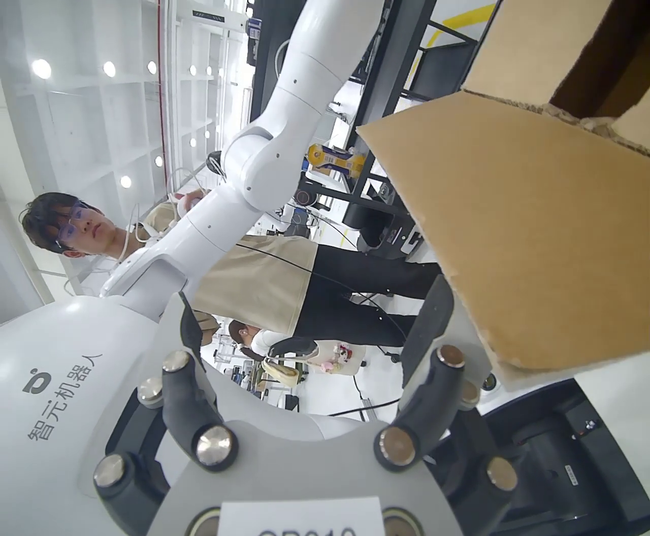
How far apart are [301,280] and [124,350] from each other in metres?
0.594

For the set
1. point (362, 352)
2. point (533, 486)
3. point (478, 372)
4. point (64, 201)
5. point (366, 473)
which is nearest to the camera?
point (366, 473)

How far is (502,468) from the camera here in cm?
6.3

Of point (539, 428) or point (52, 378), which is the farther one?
point (539, 428)

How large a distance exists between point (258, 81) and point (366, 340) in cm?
89.4

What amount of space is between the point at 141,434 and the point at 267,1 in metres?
0.771

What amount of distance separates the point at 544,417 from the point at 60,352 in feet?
2.960

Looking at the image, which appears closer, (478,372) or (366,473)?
(366,473)

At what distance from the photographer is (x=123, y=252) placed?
0.764 m

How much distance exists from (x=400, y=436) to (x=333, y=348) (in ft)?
4.849

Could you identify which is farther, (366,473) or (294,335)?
(294,335)

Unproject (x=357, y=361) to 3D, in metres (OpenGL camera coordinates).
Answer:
(0.237, -0.593, -1.555)

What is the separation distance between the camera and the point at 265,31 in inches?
21.19

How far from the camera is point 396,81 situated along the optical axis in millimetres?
584

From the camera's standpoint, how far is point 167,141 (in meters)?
4.316

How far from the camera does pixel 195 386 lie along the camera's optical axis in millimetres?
72

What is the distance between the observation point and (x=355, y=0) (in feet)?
0.867

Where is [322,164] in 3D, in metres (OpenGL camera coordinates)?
(0.010, 0.304, -0.725)

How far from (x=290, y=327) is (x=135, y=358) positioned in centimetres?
60.5

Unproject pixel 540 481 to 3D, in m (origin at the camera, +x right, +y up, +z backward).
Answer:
(0.511, -0.489, -0.514)

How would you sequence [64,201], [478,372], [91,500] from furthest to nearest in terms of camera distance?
[64,201], [91,500], [478,372]

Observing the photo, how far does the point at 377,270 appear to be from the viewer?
972 millimetres

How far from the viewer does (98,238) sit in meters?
0.731
